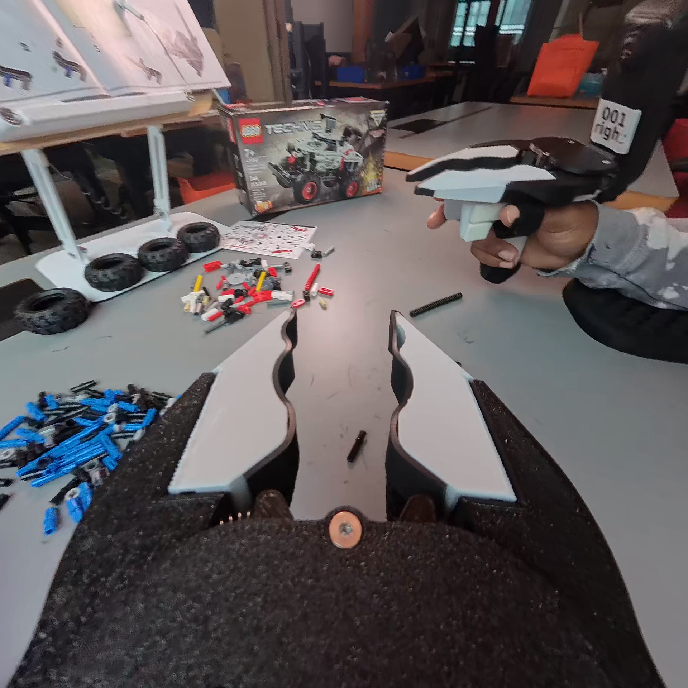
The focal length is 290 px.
| the long black ridged rod at (435, 304) depth value (inches) | 12.5 |
| measured distance the tyres at (111, 271) to the long black ridged rod at (435, 304) (inches) | 14.1 |
| camera depth of the sticker sheet at (270, 238) (inches) | 17.2 |
| the grey table at (566, 423) distance from the sticker sheet at (270, 238) (inches) | 16.5 |
